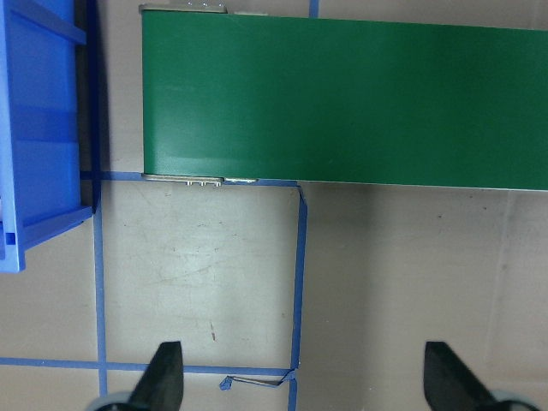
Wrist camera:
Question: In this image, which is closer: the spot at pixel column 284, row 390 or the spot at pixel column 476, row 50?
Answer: spot at pixel column 476, row 50

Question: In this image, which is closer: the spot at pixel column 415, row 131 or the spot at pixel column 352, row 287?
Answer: spot at pixel column 415, row 131

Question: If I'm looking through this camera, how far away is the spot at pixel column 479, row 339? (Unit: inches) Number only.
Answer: 19.4

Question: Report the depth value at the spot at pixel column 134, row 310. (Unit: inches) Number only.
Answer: 19.1

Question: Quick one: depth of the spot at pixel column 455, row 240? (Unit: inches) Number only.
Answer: 18.6

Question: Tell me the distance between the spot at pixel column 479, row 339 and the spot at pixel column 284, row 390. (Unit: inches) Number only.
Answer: 9.9

